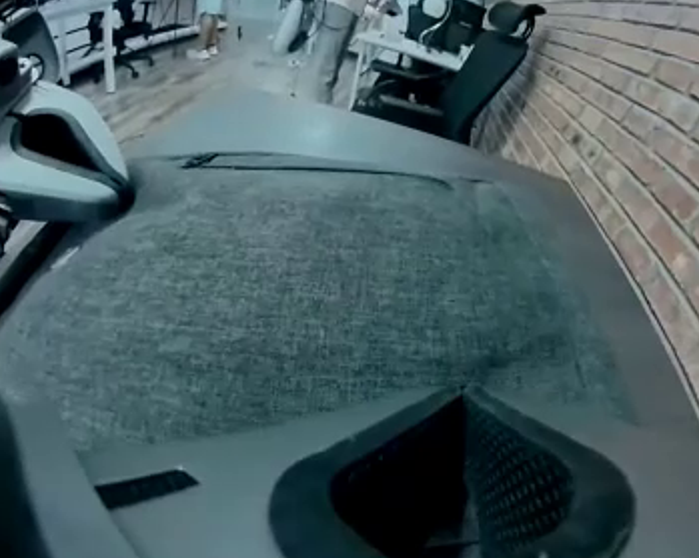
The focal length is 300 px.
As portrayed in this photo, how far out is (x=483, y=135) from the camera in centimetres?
141.6

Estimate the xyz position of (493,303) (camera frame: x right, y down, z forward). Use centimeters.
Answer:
(15.2, 2.9, 30.1)

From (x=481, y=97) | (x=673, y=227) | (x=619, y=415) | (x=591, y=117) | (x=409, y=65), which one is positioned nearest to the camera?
(x=619, y=415)

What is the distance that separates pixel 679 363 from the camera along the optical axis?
0.238 metres

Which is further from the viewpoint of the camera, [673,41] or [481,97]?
[481,97]

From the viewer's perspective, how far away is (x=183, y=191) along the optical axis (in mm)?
351

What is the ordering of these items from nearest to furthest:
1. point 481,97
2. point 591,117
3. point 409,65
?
point 591,117, point 481,97, point 409,65

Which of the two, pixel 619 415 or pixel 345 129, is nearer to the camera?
pixel 619 415

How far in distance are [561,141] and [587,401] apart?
0.725 meters

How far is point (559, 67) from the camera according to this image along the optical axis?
0.667m

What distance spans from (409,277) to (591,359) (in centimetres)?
22.6

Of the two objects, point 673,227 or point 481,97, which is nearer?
point 673,227

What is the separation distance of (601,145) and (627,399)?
0.544 metres

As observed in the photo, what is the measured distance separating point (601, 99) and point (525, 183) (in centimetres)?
31.9

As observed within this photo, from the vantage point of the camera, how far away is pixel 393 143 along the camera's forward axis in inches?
20.64

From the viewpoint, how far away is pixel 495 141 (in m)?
1.187

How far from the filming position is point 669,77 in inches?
9.96

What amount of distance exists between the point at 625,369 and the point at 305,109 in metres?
0.680

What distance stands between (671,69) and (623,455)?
63.1cm

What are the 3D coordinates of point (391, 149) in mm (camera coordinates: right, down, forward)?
(64, -228, 506)

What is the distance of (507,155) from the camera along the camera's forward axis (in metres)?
1.014

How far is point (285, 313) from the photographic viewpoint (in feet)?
0.906

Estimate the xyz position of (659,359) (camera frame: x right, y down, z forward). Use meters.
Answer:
(0.383, 0.124, 0.254)
